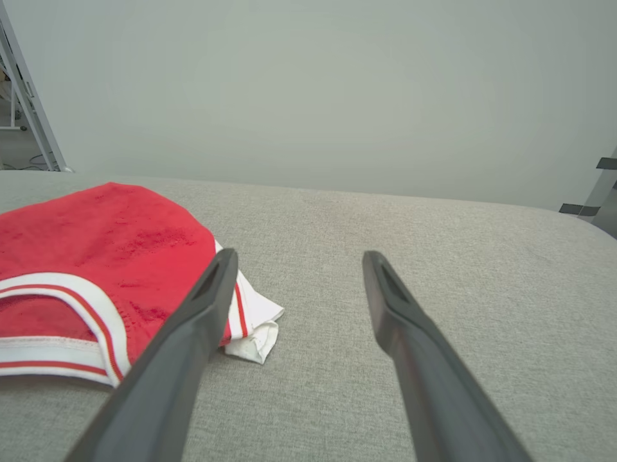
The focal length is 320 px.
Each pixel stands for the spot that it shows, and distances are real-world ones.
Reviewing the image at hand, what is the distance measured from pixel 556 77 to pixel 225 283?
0.624 m

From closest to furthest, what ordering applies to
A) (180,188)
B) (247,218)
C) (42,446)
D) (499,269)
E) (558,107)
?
(42,446) → (499,269) → (247,218) → (180,188) → (558,107)

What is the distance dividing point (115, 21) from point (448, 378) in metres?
0.755

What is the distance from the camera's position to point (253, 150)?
653 millimetres

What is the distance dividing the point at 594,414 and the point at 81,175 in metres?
0.640

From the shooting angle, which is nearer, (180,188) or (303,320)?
(303,320)

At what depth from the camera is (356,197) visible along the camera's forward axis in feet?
1.475

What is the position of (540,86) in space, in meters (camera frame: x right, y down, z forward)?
(0.364, -0.227, 0.502)

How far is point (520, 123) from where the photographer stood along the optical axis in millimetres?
538

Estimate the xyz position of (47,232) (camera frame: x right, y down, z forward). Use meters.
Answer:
(-0.189, 0.001, 0.214)

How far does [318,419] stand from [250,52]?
568 millimetres

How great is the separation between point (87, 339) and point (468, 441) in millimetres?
214

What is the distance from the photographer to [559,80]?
0.493 meters

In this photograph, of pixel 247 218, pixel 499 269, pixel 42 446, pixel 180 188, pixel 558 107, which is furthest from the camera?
pixel 558 107

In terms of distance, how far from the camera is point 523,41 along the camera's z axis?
47.3 cm

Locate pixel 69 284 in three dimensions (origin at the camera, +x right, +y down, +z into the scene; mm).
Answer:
(-158, 36, 196)

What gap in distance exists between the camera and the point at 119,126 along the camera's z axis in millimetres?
681

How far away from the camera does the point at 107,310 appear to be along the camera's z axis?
192 mm

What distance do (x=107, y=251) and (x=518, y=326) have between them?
319mm

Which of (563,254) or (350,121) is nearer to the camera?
(563,254)

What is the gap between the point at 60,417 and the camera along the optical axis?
0.583 feet

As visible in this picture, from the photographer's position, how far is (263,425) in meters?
0.183

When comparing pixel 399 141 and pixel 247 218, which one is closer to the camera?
pixel 247 218
